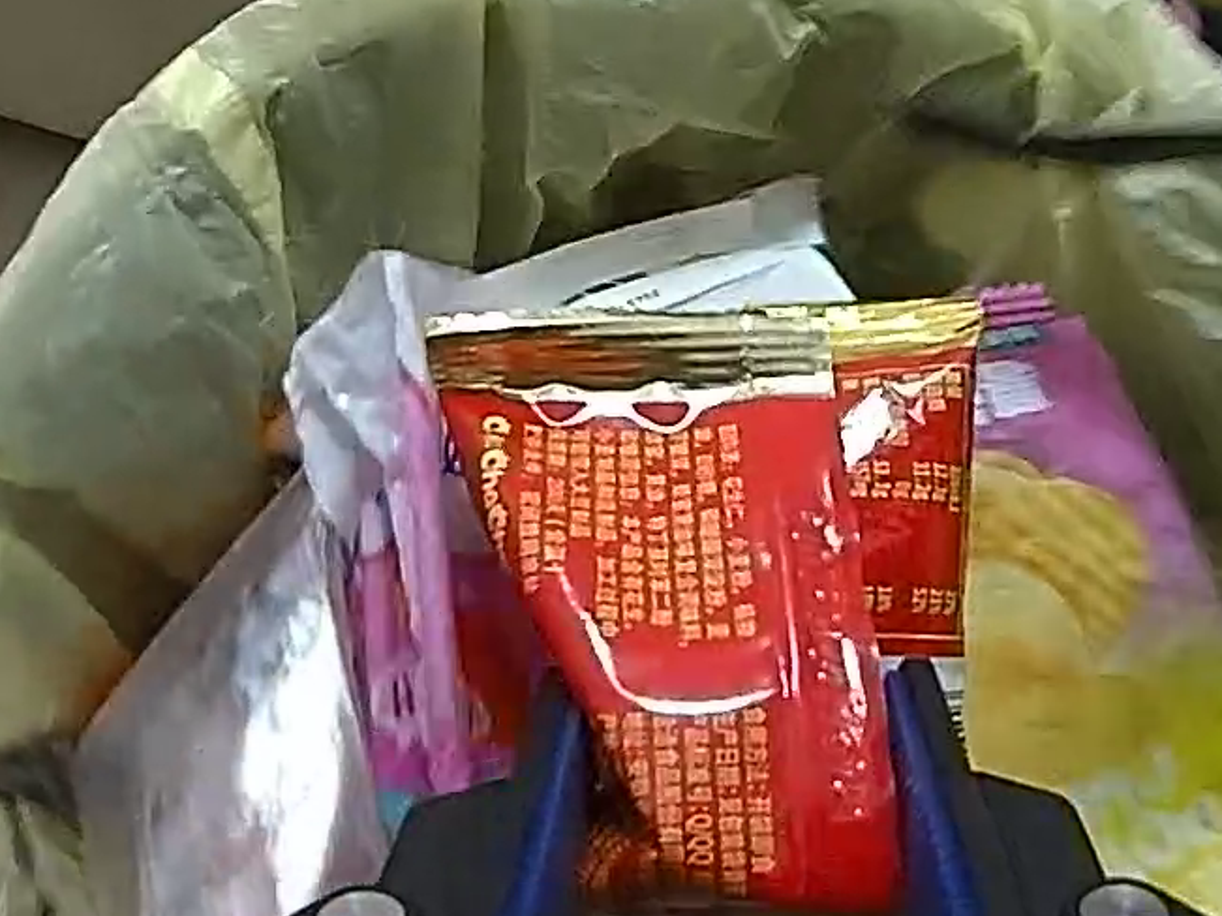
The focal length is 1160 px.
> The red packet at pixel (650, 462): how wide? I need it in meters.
around 0.034 meters
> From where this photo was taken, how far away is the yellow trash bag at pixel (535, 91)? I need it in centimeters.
around 16.0 centimeters
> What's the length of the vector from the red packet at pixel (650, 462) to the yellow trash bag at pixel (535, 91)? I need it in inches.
around 2.6 inches
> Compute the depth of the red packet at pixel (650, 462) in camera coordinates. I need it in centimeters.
around 12.3 centimeters
